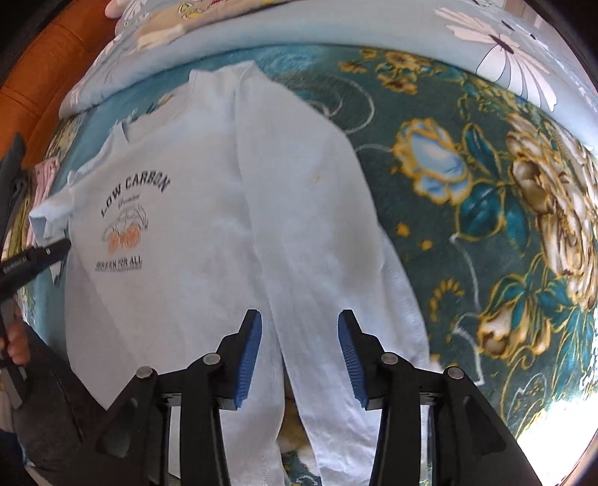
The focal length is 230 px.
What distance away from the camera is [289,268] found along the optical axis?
0.502ft

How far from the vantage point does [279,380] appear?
0.142 meters

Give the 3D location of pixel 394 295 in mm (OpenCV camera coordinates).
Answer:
(64, 26, 141)

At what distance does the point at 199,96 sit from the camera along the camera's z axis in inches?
8.06

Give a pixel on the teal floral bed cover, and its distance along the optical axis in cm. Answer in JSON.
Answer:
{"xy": [486, 180], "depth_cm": 14.0}

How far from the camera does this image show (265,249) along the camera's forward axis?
0.520 ft

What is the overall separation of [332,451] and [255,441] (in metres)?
0.060

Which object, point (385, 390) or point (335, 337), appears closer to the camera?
point (385, 390)

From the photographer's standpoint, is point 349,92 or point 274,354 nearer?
point 274,354

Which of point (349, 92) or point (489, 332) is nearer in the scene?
point (489, 332)

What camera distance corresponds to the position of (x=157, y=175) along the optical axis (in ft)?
0.657

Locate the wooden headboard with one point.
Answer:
[45, 82]

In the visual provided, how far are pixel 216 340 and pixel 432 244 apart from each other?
173mm

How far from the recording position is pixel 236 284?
16.3 cm

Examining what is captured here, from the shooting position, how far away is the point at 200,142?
193 millimetres

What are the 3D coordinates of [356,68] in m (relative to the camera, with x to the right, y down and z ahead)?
(0.064, -0.207, 0.184)

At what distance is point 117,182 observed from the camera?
21.8 centimetres

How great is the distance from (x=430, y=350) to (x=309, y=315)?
0.089 metres

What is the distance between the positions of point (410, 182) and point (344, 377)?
14.7 cm
